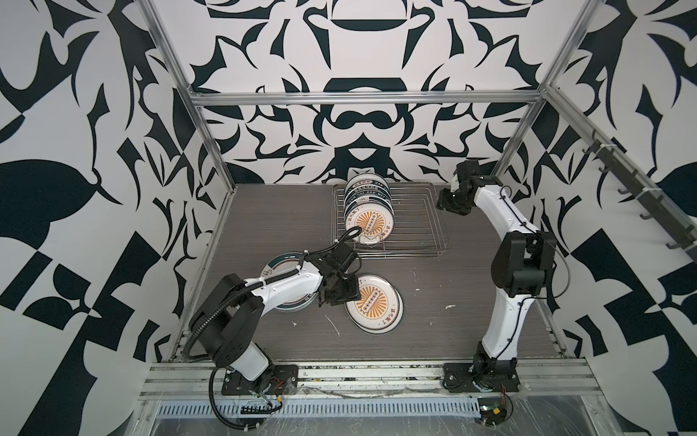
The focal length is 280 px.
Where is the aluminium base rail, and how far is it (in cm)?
(574, 380), 77.1 cm
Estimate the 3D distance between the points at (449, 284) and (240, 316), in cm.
72.1
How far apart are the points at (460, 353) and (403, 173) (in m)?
0.730
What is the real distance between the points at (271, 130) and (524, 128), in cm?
95.0
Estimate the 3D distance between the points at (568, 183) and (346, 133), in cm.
75.5
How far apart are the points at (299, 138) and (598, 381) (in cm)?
120.9
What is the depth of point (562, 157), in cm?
86.8
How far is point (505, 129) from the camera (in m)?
1.059
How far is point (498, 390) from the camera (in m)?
0.737
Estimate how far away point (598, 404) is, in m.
0.727
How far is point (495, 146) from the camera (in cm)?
112.6
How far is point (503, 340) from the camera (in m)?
0.626
